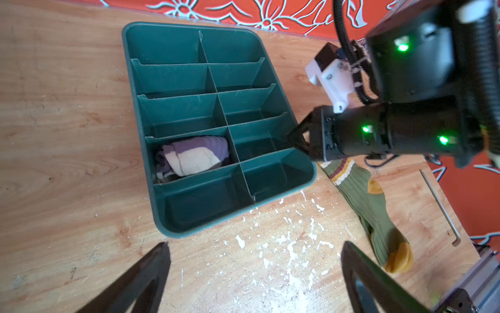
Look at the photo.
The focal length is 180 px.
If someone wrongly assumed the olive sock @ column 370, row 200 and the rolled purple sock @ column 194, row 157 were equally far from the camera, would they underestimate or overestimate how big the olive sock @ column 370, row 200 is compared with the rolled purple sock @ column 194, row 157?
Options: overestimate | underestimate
underestimate
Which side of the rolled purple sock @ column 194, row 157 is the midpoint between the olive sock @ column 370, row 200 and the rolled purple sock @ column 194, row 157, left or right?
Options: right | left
right
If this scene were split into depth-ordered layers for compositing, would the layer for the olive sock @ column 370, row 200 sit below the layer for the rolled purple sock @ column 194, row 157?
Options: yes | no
yes
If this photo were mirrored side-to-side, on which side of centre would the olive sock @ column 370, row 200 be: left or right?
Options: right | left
left
